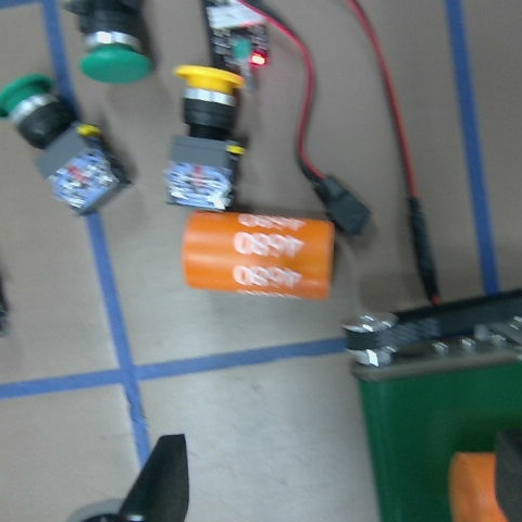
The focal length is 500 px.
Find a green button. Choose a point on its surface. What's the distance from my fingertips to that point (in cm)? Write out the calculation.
Where the fingertips would meet: pixel (336, 443), depth ~ 16.0 cm
Green button: pixel (112, 64), depth ~ 27.7 cm
Ahead = object depth - fingertip depth = 27.7 - 16.0 = 11.7 cm
Right of the fingertips ~ -11.4 cm
Down from the fingertips ~ -16.7 cm
Distance = sqrt(ahead**2 + right**2 + down**2) = sqrt(11.7**2 + (-11.4)**2 + (-16.7)**2) = 23.4 cm
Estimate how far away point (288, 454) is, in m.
0.331
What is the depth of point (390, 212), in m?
0.312
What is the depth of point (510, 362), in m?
0.246
